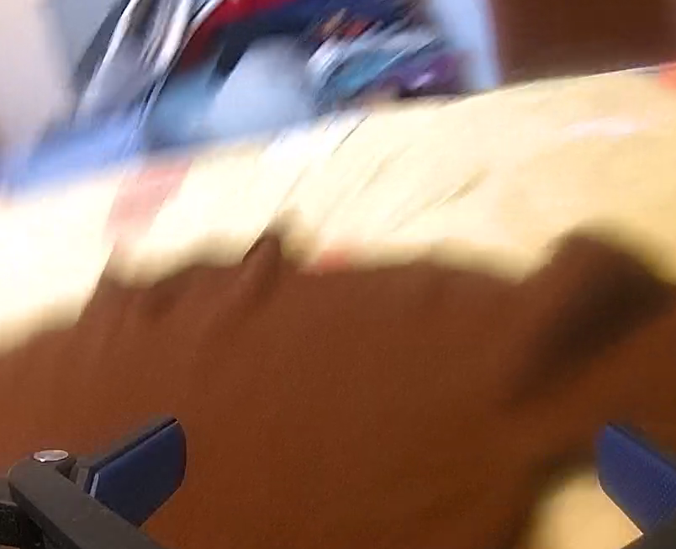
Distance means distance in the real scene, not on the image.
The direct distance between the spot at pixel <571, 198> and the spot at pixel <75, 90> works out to 2237 millimetres.
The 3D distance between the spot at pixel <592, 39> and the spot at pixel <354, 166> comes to 2066 millimetres.
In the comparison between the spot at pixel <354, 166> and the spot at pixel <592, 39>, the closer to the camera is the spot at pixel <354, 166>.
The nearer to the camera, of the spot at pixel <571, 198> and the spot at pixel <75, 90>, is the spot at pixel <571, 198>.
